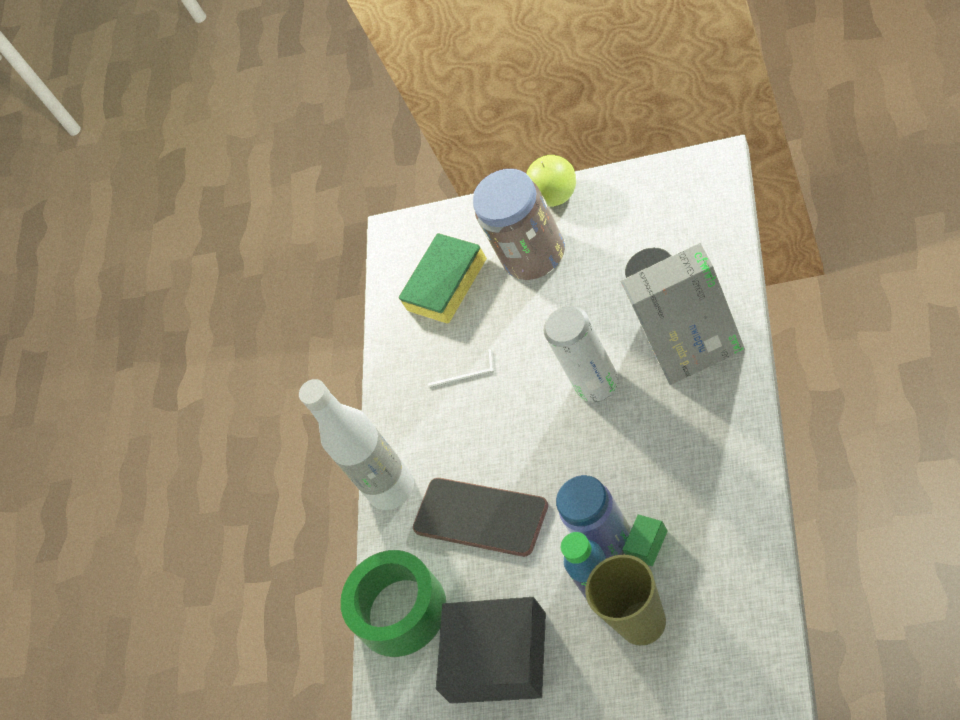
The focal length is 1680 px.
- Can you tell how far the jar at (x=518, y=224) is from the camera?
- 1.99 m
- Find the depth of the spot at (x=945, y=228).
- 2.88 m
- Checking: how far is the sponge at (x=442, y=277) from my camera right now?
- 2.09 m
- what depth is the spot at (x=484, y=111) at
- 2.54 m
- Do you think the spot at (x=50, y=710) or the spot at (x=4, y=18) is closer to the camera?
- the spot at (x=50, y=710)
